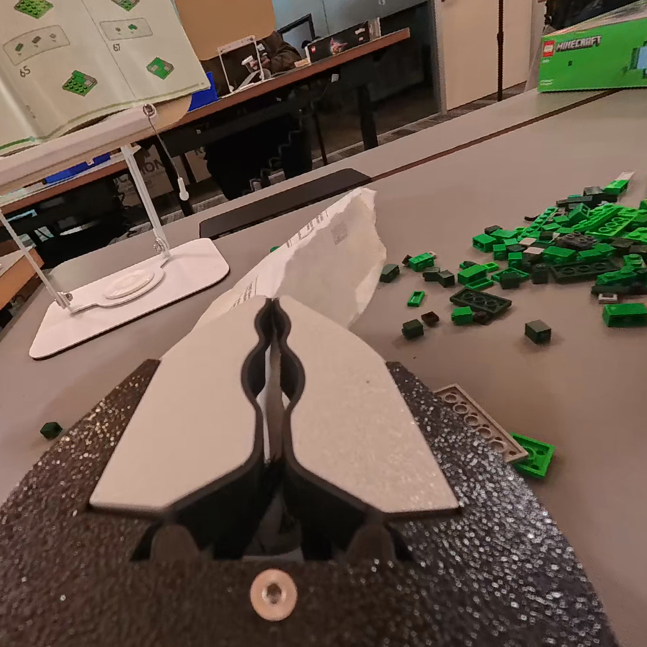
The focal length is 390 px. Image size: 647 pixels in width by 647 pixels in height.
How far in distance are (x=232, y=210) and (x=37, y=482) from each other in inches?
23.11

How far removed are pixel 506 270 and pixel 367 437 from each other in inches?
9.75

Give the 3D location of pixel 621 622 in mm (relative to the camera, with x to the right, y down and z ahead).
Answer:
(86, 89, 128)

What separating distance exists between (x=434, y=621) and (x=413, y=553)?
0.037 feet

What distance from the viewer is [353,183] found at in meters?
0.556

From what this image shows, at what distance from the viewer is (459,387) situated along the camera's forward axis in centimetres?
20.5

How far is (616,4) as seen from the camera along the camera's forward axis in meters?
2.201

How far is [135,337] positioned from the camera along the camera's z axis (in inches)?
13.37

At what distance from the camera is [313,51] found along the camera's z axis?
5.927 feet

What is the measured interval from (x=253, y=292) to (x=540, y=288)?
0.206 metres

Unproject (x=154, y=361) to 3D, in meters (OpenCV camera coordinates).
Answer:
(-0.043, 0.010, 0.090)

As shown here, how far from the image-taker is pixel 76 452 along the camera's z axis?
6.6 cm

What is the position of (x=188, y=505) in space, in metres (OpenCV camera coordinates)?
(-0.023, 0.030, 0.061)

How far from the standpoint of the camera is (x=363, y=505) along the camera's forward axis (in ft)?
0.215

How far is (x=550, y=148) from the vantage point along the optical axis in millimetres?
470

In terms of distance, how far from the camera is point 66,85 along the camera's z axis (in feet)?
1.057
